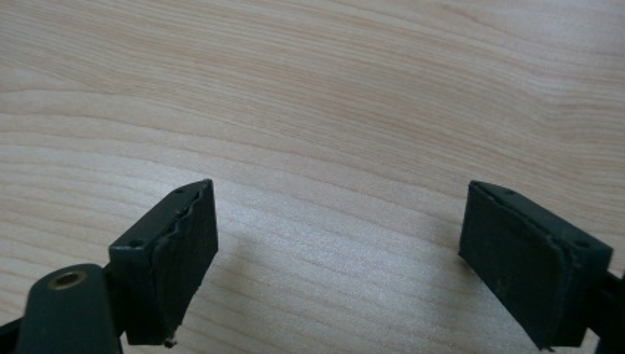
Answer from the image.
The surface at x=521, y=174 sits 11.9 cm from the camera.
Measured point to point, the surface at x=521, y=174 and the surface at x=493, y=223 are 5.5 cm apart.
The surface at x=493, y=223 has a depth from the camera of 7.8 cm.
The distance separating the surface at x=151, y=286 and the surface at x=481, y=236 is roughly 7.8 cm.
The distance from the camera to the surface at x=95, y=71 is 15.2 cm.
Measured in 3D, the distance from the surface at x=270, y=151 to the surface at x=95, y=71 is 9.9 cm.
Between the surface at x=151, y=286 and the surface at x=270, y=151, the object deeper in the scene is the surface at x=270, y=151.
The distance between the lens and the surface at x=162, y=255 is 6.3 cm.
